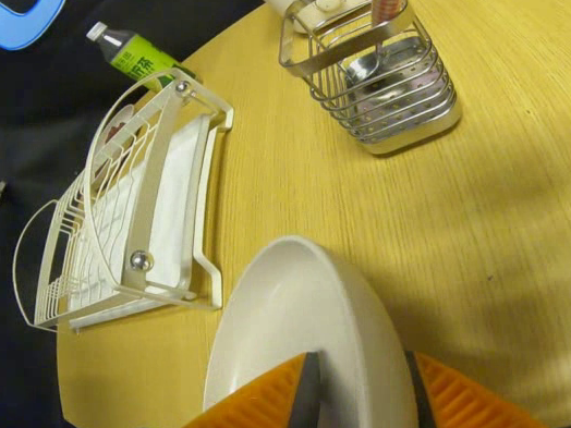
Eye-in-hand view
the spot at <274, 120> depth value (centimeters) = 32.2
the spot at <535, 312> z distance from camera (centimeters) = 12.4
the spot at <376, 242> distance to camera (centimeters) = 19.8
